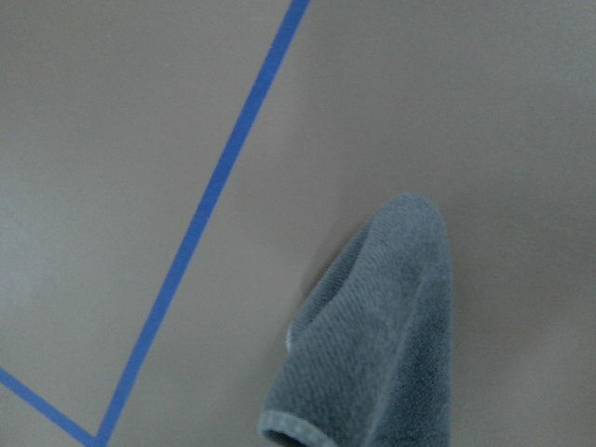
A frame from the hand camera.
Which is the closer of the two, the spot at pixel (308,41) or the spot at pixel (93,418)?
spot at pixel (308,41)

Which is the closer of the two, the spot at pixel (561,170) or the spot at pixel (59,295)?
spot at pixel (561,170)

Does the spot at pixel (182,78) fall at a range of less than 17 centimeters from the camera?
No

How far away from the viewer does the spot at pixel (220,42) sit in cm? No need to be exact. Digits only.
25

